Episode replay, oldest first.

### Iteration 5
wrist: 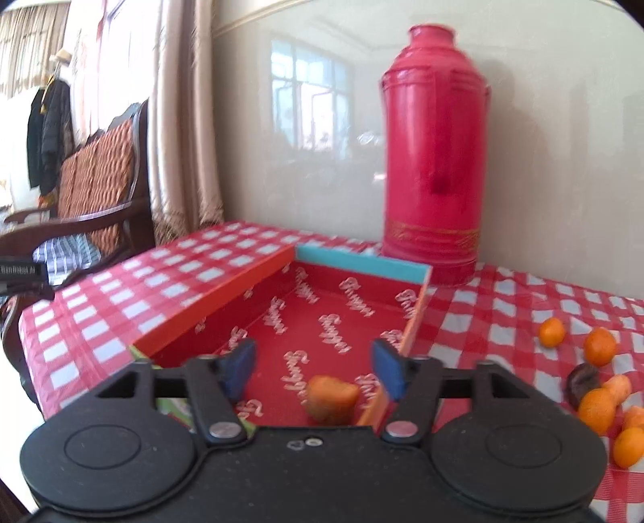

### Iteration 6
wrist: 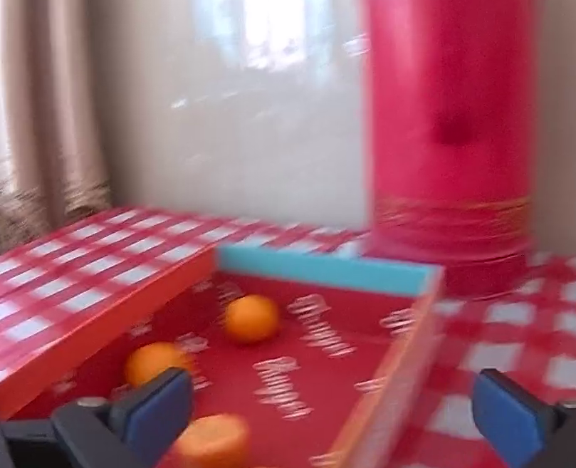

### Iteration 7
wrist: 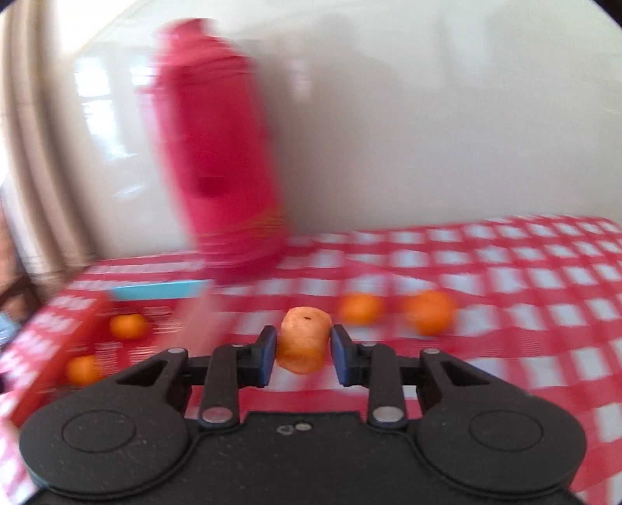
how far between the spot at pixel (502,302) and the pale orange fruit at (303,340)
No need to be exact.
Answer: around 0.22 m
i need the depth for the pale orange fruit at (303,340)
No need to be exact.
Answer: around 0.12 m
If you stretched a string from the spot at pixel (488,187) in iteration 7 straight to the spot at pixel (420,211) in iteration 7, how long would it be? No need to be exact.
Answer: around 0.12 m
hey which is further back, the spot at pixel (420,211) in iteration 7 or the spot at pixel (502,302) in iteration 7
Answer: the spot at pixel (420,211) in iteration 7
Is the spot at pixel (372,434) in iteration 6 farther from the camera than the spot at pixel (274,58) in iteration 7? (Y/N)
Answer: N
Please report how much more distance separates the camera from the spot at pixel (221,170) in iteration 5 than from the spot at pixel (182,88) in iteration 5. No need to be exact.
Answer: around 0.15 m
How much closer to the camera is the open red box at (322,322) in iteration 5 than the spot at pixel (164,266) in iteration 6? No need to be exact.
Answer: 0.20 m
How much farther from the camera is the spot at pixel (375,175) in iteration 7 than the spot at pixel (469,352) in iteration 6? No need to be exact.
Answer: 0.09 m
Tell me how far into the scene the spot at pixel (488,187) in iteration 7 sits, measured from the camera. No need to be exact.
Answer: around 0.37 m
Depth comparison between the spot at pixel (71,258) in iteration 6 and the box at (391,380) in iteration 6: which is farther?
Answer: the spot at pixel (71,258) in iteration 6
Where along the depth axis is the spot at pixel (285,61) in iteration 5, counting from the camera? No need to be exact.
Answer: around 0.53 m
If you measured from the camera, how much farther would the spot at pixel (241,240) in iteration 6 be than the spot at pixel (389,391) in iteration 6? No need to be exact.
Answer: around 0.35 m
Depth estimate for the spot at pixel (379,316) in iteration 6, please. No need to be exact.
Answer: around 0.35 m
